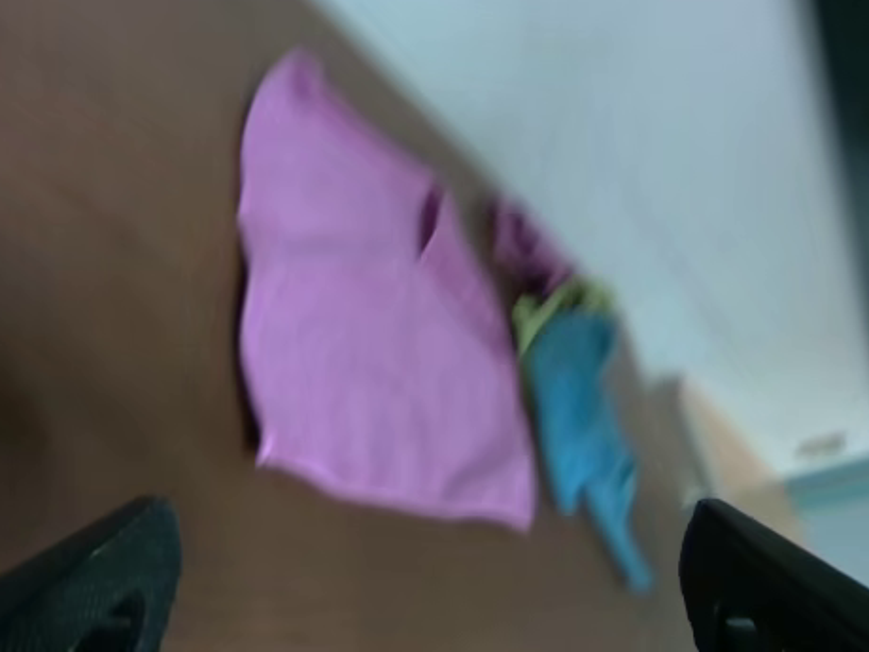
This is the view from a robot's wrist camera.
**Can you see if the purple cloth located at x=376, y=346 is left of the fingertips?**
Yes.

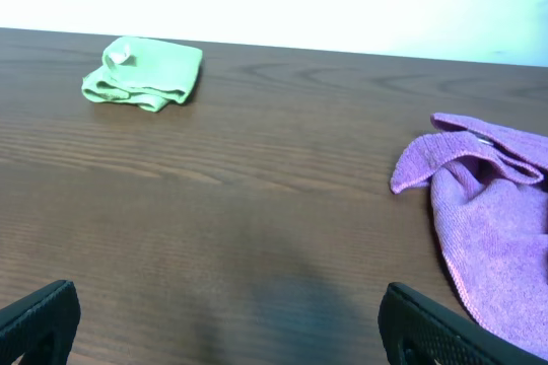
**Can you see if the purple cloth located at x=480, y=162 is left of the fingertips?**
No.

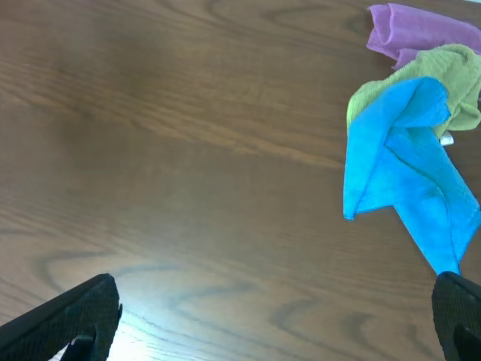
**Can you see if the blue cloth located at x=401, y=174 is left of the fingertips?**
No.

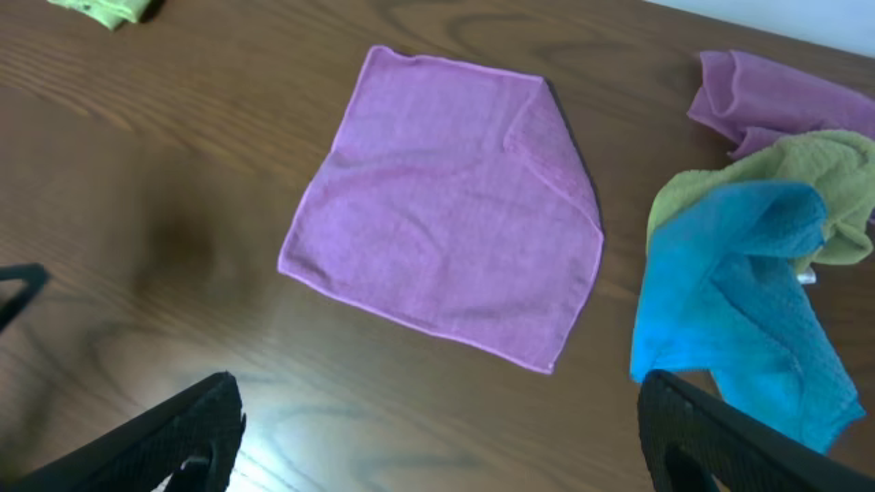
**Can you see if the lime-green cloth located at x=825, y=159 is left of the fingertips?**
No.

